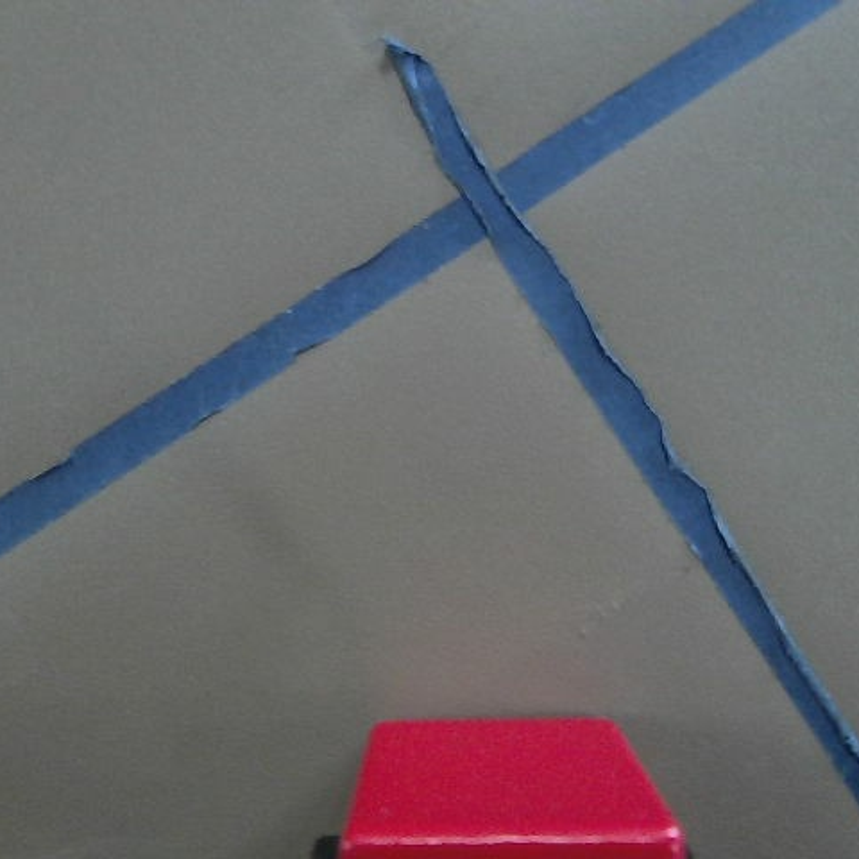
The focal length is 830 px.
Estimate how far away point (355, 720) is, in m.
0.165
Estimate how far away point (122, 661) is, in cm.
16.3
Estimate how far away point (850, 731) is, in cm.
17.0
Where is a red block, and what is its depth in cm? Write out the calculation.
Pixel: (471, 788)
Opposite edges: (357, 789), (654, 789)
Apparent size = 654 - 357 = 297 px
True size ≈ 4.9 cm
Depth = focal length × true size / apparent size = 830 × 4.9 / 297 = 13.7 cm
